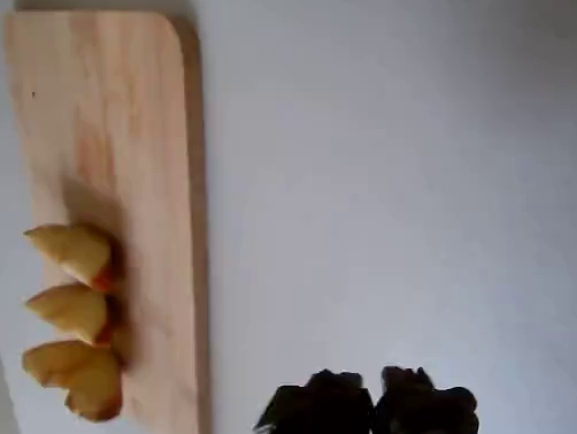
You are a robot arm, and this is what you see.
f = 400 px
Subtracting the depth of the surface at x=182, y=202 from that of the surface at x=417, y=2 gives -69 millimetres.
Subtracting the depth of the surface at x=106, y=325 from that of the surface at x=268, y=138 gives -87 millimetres.
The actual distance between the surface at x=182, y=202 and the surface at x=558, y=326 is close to 146 millimetres.
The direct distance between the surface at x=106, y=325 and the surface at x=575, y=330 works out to 230 millimetres.
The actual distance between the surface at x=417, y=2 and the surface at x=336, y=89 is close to 33 millimetres.
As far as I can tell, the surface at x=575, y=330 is 115 millimetres from the camera.
